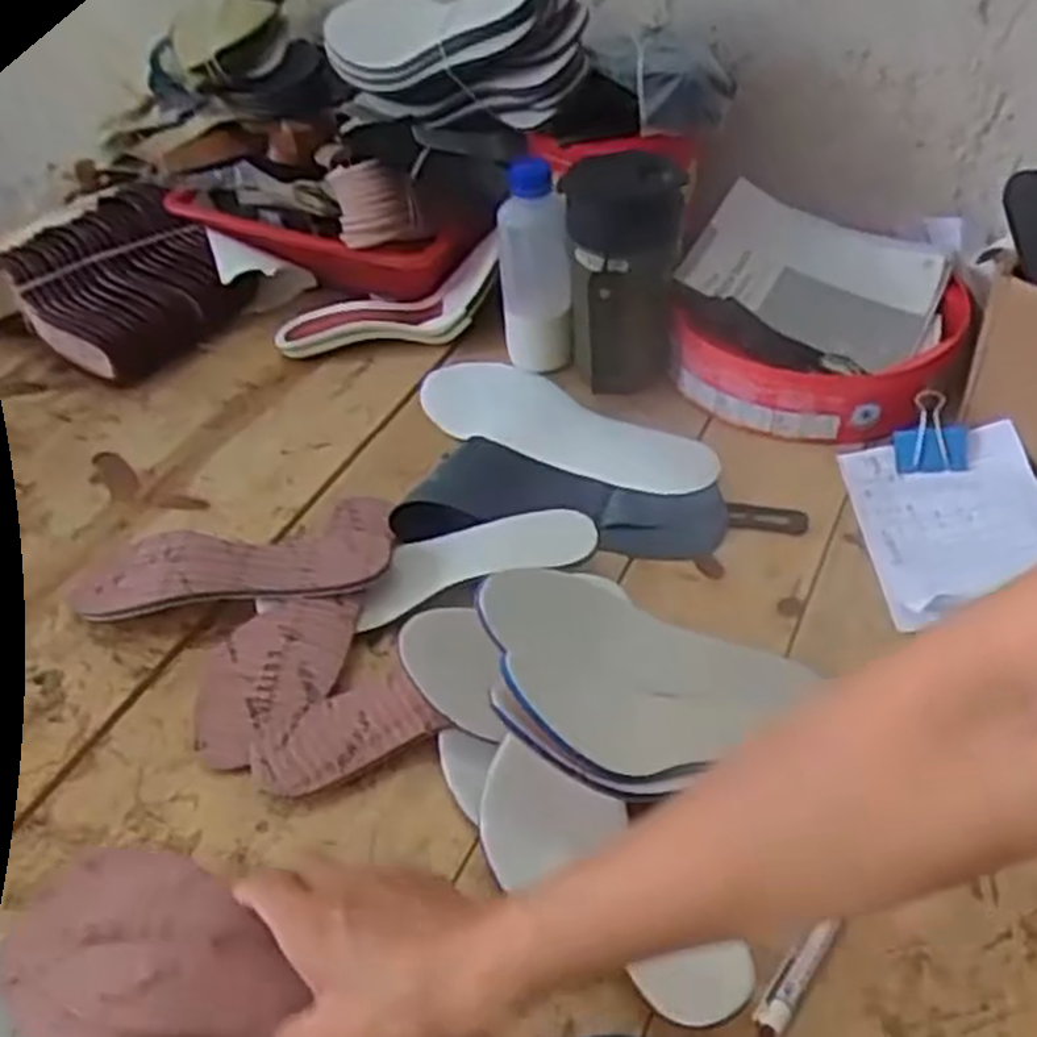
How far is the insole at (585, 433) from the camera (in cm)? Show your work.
Endpoints: (422, 384), (719, 473)
Actual size ≈ 25.2 cm
Size in the image = √((719 − 422)² + (473 − 384)²) = 310 px
Focal length ≈ 1000 px
Depth = focal length × actual size / size in the image = 1000 × 25.2 / 310 = 81.3 cm
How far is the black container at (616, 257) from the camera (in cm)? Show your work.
Endpoints: (620, 152), (642, 391)
Actual size ≈ 18.7 cm
Size in the image = √((642 − 620)² + (391 − 152)²) = 240 px
Depth = focal length × actual size / size in the image = 1000 × 18.7 / 240 = 77.9 cm
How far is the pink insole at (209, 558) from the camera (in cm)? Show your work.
Endpoints: (72, 596), (392, 537)
Actual size ≈ 22.3 cm
Size in the image = √((392 − 72)² + (596 − 537)²) = 325 px
Depth = focal length × actual size / size in the image = 1000 × 22.3 / 325 = 68.6 cm
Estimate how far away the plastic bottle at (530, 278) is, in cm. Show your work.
Endpoints: (528, 156), (541, 374)
Actual size ≈ 17.8 cm
Size in the image = √((541 − 528)² + (374 − 156)²) = 218 px
Depth = focal length × actual size / size in the image = 1000 × 17.8 / 218 = 81.7 cm
